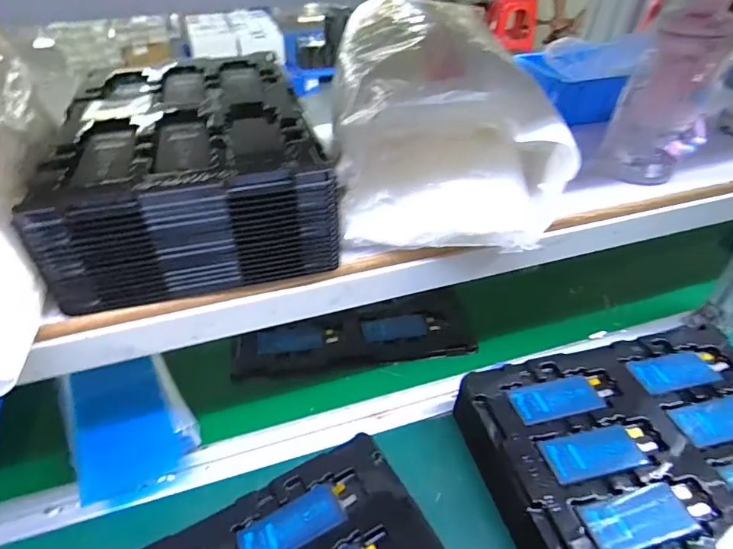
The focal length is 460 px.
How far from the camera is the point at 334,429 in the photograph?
0.55 metres

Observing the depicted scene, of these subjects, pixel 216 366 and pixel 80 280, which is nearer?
pixel 80 280

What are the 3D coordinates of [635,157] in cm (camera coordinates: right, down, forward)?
(28.6, -12.6, 51.1)

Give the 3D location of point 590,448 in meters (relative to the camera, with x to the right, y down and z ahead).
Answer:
(0.217, 0.170, 0.474)

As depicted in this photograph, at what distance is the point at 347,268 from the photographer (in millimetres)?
425

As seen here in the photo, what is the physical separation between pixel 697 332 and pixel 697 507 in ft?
0.81

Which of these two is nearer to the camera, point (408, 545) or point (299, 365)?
point (408, 545)

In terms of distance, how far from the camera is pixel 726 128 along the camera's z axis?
0.63m

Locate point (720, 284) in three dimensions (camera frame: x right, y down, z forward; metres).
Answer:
(0.472, 0.012, 0.653)

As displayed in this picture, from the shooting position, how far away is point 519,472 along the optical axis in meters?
0.45

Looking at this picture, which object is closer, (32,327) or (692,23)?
(32,327)

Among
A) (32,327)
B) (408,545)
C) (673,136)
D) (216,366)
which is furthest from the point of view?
(216,366)

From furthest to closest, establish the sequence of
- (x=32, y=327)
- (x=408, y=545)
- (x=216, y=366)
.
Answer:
(x=216, y=366) > (x=408, y=545) > (x=32, y=327)

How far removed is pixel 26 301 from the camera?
0.32m

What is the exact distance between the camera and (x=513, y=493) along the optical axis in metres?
0.45

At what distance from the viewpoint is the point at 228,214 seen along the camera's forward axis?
34.6 cm

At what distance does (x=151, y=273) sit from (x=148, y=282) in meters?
0.01

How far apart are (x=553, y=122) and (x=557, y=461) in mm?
314

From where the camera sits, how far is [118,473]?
1.503 feet

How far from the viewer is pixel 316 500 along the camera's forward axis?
44.0 cm

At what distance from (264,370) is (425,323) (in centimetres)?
23.4

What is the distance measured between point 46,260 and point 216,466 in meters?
0.30

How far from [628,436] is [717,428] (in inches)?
3.38
